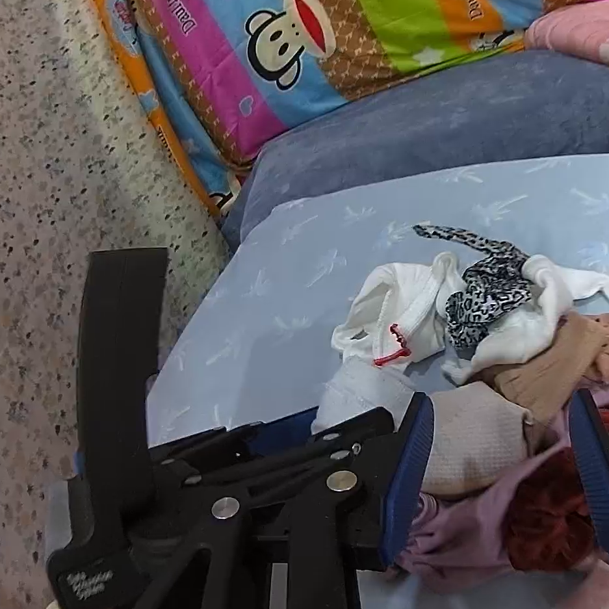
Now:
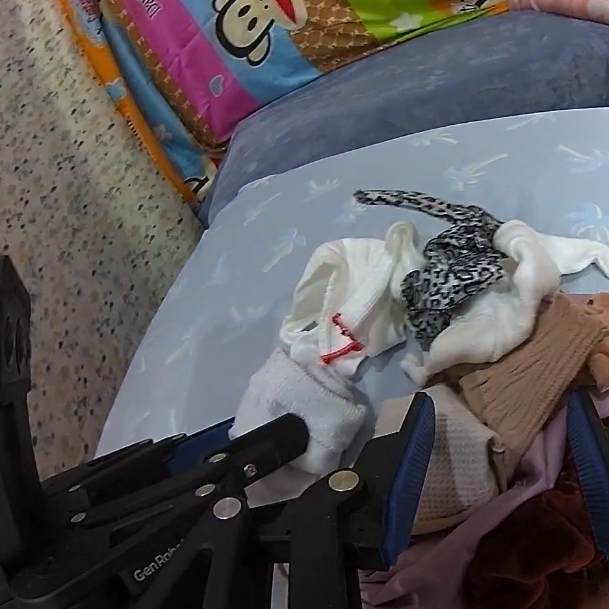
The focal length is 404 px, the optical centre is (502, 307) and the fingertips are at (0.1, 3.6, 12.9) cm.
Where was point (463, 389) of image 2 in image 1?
[498, 384]
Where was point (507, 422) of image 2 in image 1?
[536, 403]
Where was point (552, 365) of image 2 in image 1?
[568, 364]
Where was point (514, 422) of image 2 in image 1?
[541, 403]
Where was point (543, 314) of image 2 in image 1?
[560, 328]
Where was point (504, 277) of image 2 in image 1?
[530, 300]
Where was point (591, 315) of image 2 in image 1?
[598, 329]
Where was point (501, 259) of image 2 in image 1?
[529, 285]
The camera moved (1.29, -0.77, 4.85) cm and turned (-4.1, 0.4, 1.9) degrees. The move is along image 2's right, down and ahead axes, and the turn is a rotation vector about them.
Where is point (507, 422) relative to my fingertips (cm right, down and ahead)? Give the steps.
Match in image 1: (536, 403)
Lens distortion: small
With the camera's turn undone = (536, 403) rotated by (4.1, -0.4, -1.9) degrees = (535, 372)
Disparity in y = 372 - 422 = -50 px
Pixels from centre = 372 - 307 = 65 px
Depth = (focal length * move down - pixels from centre * move ahead) / disparity = (404 * (-0.77) - 65 * 4.85) / (-50) = (-311.08 - 315.25) / (-50) = -626.33 / (-50) = 12.5 cm
Right of the camera = (x - centre x) * depth / focal length = (507 - 502) * 12.5 / 404 = 0.2 cm
Down from the camera = (y - centre y) * depth / focal length = (422 - 307) * 12.5 / 404 = 3.6 cm
Offset = (right, down, depth) - fingertips = (0.2, 3.6, 12.5) - (0.1, 3.6, 12.9) = (0.1, 0.0, -0.4) cm
Between the fingers? yes
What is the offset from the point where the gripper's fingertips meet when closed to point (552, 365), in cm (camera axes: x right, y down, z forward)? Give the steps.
Match in image 1: (568, 364)
Lens distortion: small
With the camera's turn undone = (568, 364) rotated by (4.1, -0.4, -1.9) degrees = (566, 333)
Disparity in y = 333 - 365 = -32 px
Pixels from centre = 333 - 307 = 26 px
Depth = (focal length * move down - pixels from centre * move ahead) / disparity = (404 * (-0.77) - 26 * 4.85) / (-32) = (-311.08 - 126.1) / (-32) = -437.18 / (-32) = 13.7 cm
Right of the camera = (x - centre x) * depth / focal length = (552 - 502) * 13.7 / 404 = 1.7 cm
Down from the camera = (y - centre y) * depth / focal length = (365 - 307) * 13.7 / 404 = 2.0 cm
Offset = (right, down, depth) - fingertips = (1.7, 2.0, 13.7) - (0.1, 3.6, 12.9) = (1.6, -1.6, 0.8) cm
Between the fingers? maybe
